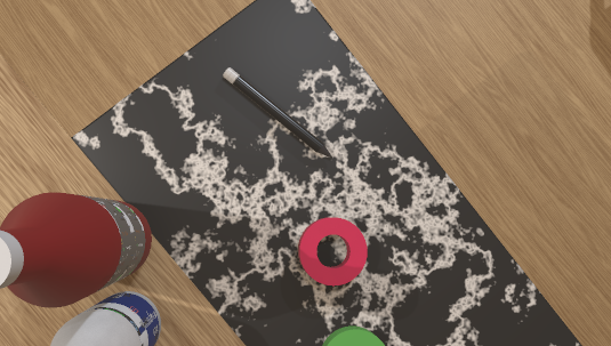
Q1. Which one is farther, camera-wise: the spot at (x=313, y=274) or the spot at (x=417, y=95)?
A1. spot at (x=417, y=95)

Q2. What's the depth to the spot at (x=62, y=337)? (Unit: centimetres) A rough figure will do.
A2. 43

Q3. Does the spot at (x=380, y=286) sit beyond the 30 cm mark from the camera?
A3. yes

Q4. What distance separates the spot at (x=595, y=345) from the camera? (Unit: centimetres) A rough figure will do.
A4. 146

